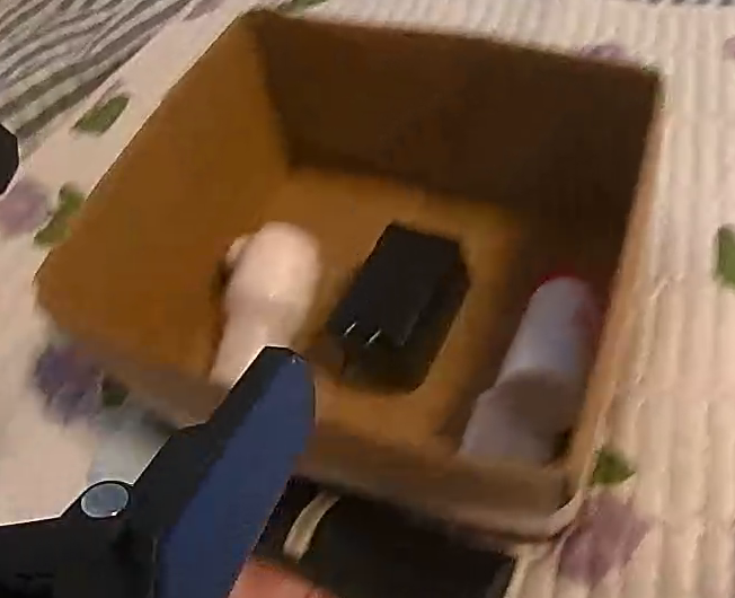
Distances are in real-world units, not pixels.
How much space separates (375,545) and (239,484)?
17.1cm

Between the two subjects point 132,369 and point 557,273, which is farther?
point 557,273

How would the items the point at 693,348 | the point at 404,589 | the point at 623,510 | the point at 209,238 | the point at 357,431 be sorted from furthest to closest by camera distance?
the point at 209,238 → the point at 693,348 → the point at 623,510 → the point at 404,589 → the point at 357,431

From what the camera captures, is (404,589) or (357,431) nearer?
(357,431)

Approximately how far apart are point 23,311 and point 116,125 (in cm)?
15.1

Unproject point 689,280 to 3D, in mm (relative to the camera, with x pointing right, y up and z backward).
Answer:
(159, 6, -320)

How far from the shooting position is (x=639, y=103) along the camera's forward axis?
28.1 centimetres

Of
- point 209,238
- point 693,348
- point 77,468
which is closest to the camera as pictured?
point 693,348

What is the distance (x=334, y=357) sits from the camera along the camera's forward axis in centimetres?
34.3

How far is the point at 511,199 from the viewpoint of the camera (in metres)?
0.373

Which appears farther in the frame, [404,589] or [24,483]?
[24,483]

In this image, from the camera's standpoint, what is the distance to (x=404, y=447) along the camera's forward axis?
0.207 metres

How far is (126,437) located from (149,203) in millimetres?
118

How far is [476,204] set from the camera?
37.7 centimetres

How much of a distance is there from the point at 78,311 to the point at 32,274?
113 millimetres

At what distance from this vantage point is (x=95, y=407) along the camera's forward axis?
13.81 inches

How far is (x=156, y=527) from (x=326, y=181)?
34.3 cm

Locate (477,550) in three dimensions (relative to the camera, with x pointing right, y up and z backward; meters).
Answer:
(0.034, -0.089, -0.234)

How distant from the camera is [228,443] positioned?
93mm

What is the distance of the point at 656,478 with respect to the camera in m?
0.269

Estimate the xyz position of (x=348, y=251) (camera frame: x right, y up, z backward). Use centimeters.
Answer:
(-1.0, 2.5, -37.9)

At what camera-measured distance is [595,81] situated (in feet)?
0.928

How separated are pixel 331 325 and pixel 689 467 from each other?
166mm
